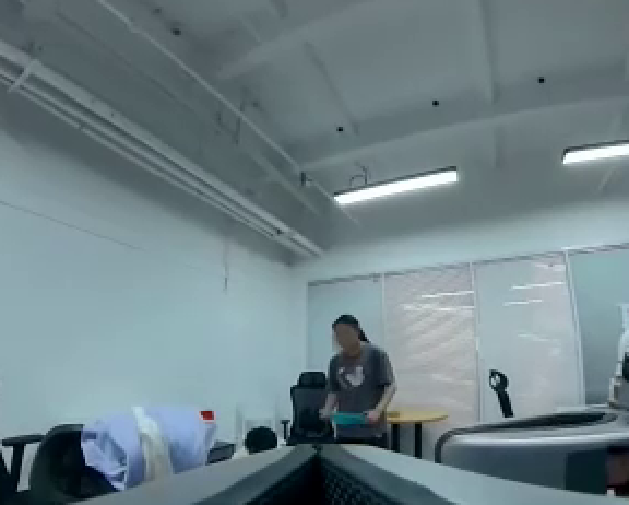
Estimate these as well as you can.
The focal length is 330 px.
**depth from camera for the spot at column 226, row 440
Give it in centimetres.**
Approximately 295.3 centimetres.

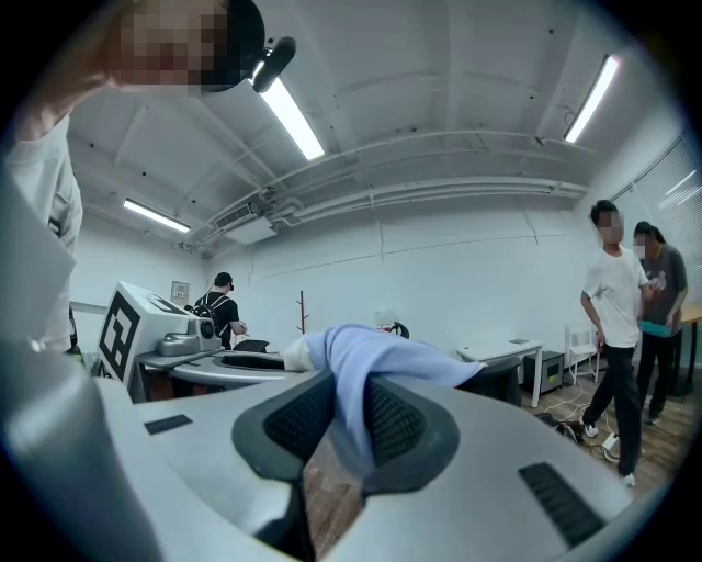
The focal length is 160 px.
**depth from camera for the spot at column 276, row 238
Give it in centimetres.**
Approximately 286.5 centimetres.

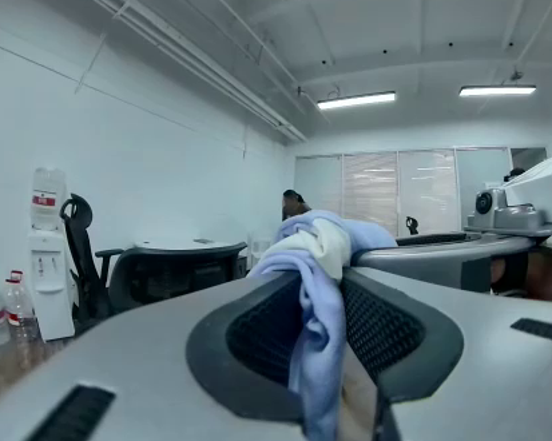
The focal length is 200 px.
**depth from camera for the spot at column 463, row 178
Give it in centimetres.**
Approximately 248.2 centimetres.

